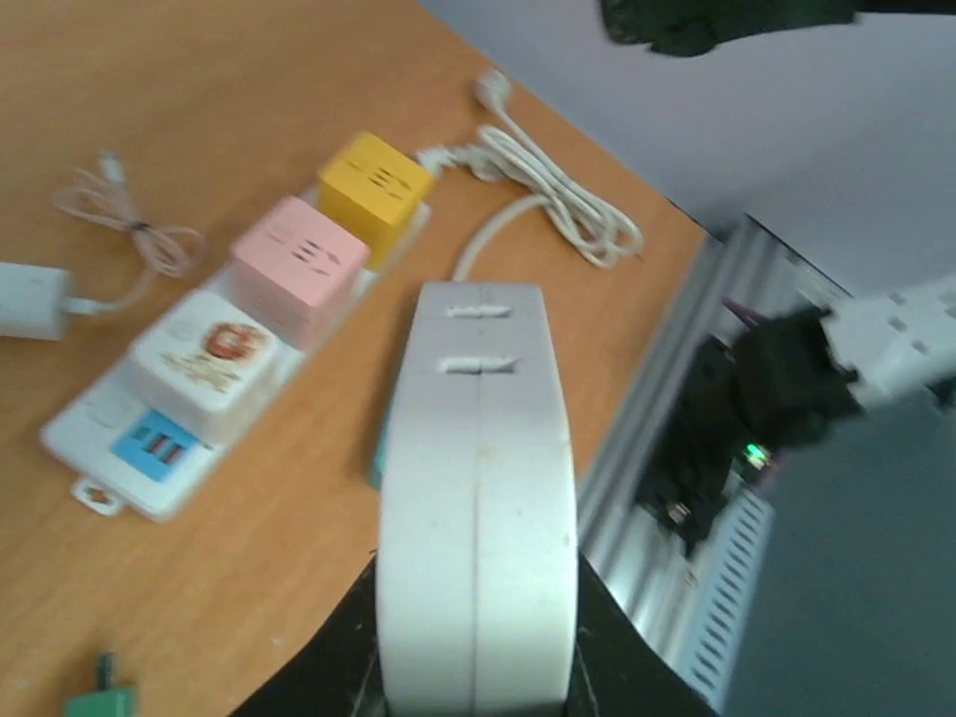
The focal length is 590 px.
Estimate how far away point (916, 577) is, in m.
0.52
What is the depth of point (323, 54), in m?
0.55
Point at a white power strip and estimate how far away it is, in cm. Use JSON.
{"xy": [108, 411], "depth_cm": 32.2}
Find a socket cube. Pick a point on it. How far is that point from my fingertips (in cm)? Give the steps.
Where the fingertips would meet: at (477, 561), depth ≈ 9.5 cm
Socket cube: at (296, 262), depth ≈ 34.0 cm
Ahead = object depth − fingertip depth = 34.0 − 9.5 = 24.5 cm
Right of the fingertips ≈ -10.4 cm
Down from the fingertips ≈ -8.7 cm
Distance = √(ahead² + right² + down²) = √(24.5² + (-10.4)² + (-8.7)²) = 28.0 cm
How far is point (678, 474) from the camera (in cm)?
47.1
